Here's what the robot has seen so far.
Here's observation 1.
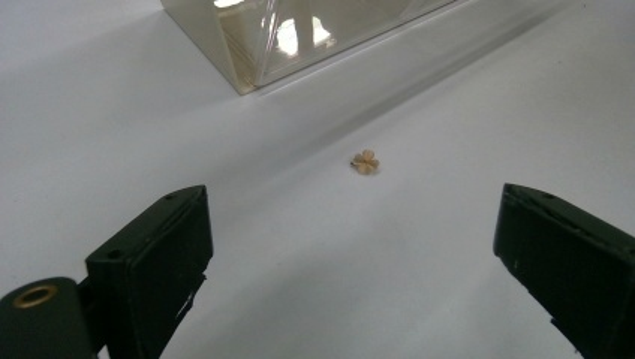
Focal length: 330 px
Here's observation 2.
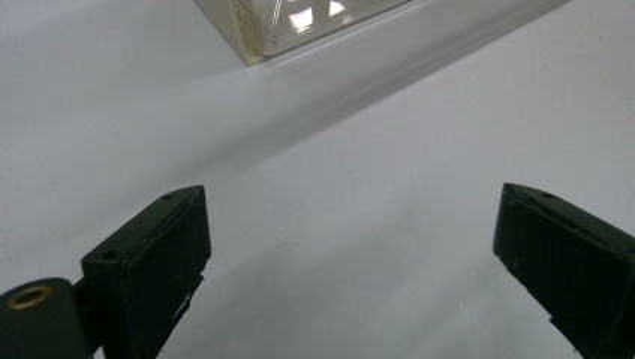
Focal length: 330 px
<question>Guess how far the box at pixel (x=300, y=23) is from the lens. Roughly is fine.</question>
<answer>0.19 m</answer>
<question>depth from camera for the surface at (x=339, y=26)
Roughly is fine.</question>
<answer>0.20 m</answer>
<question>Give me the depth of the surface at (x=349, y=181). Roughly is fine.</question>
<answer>0.15 m</answer>
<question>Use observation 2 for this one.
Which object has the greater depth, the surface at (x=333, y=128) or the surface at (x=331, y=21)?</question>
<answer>The surface at (x=331, y=21)</answer>
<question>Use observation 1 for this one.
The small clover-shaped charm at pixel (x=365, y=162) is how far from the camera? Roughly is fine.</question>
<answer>0.17 m</answer>
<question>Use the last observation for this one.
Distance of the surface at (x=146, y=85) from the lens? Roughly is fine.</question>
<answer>0.18 m</answer>
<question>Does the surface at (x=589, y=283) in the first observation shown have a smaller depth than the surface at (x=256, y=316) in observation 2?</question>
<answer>Yes</answer>
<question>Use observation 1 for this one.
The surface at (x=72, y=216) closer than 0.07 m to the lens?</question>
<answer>No</answer>
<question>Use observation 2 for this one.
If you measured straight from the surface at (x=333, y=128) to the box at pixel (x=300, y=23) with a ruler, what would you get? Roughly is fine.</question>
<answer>0.07 m</answer>
